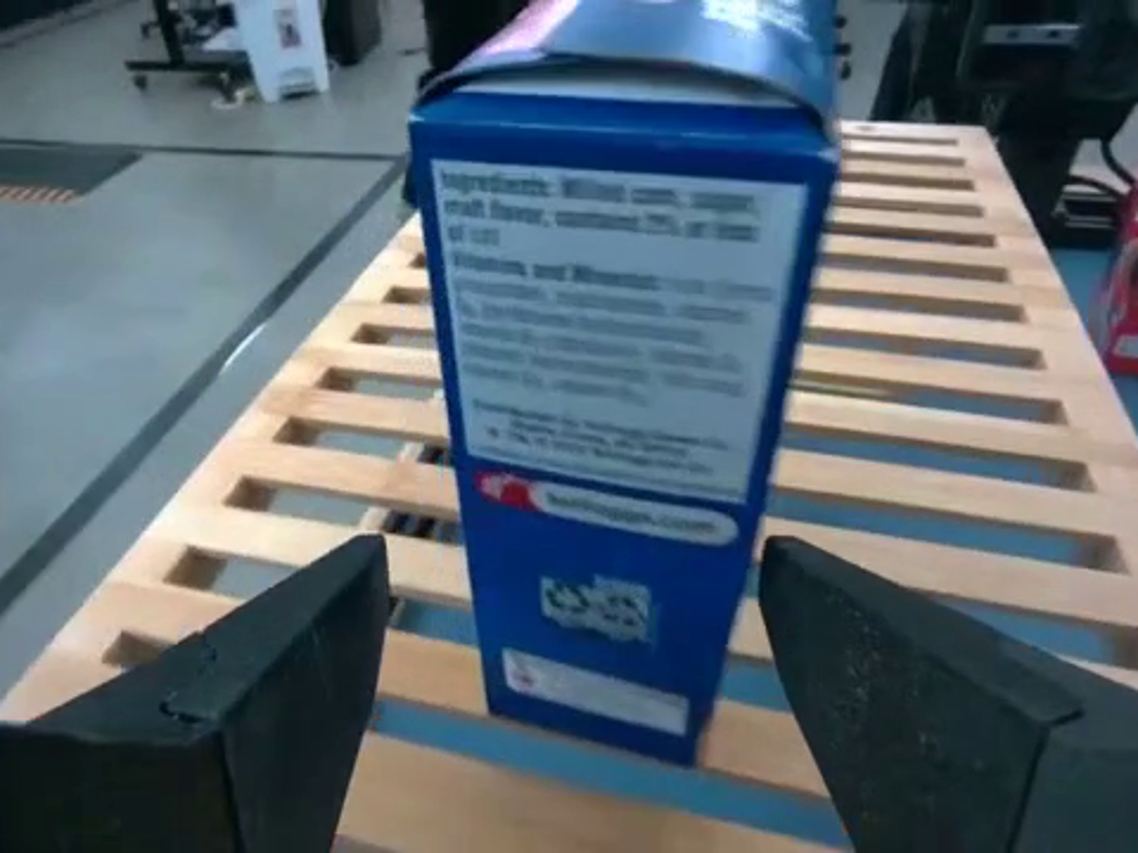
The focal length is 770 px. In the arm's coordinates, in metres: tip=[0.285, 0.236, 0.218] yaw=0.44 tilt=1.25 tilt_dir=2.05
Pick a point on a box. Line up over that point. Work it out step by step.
Box: at (619, 406)
Going straight down, the gripper lands at: (591, 767)
Gap right in the image ≈ 0.008 m
Gap up in the image ≈ 0.014 m
Image right, in the arm's axes = (cos(yaw), sin(yaw)) = (cos(0.44), sin(0.44)) = (0.905, 0.426)
Image up, in the arm's axes = (-sin(yaw), cos(yaw)) = (-0.426, 0.905)
Move = gap right × image right + gap up × image up = 0.008 × (0.905, 0.426) + 0.014 × (-0.426, 0.905) = (0.001, 0.016) m
Goal = tip + move = (0.285, 0.236) + (0.001, 0.016) = (0.286, 0.252) m
Length of the move = √(0.001² + 0.016²) = 0.016 m
Lined up before the move (within 0.02 m)? 0.016 < 0.02, so yes
